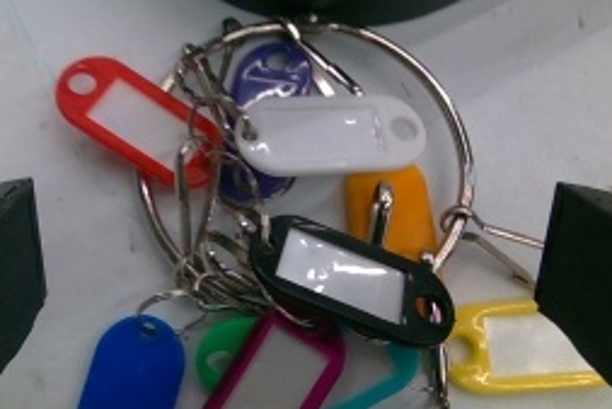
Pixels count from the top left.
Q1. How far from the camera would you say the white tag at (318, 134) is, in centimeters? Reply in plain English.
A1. The range from the camera to the white tag at (318, 134) is 13.0 cm.

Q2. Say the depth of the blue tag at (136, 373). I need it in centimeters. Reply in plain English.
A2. In this image, the depth of the blue tag at (136, 373) is roughly 12.3 cm.

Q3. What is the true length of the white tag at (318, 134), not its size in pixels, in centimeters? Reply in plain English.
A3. The maximum extent of the white tag at (318, 134) is roughly 4.8 cm.

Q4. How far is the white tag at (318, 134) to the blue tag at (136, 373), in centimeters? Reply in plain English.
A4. Measured point to point, the white tag at (318, 134) and the blue tag at (136, 373) are 7.2 cm apart.

